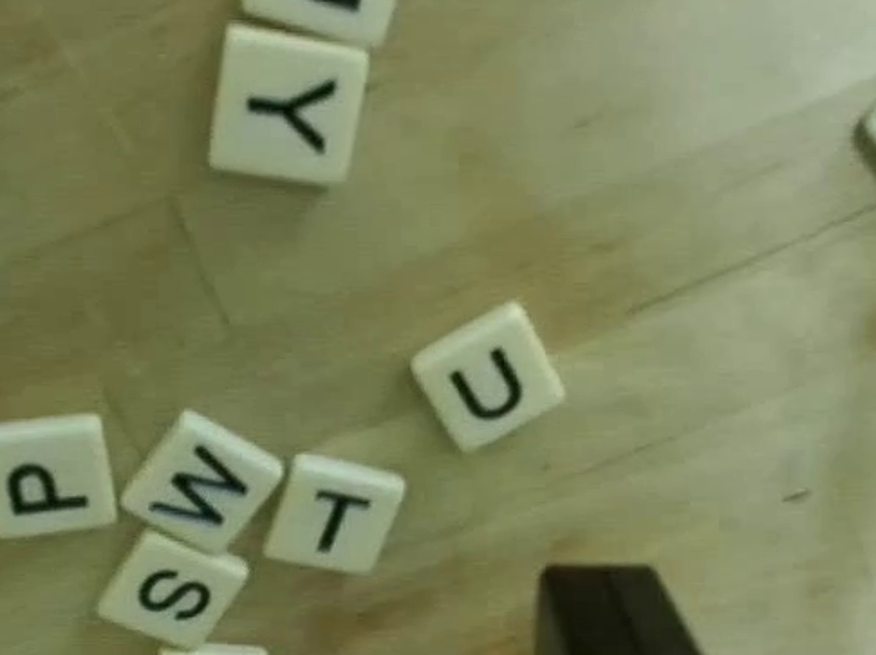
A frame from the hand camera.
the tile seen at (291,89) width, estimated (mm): 19
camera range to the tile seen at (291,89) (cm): 17.2
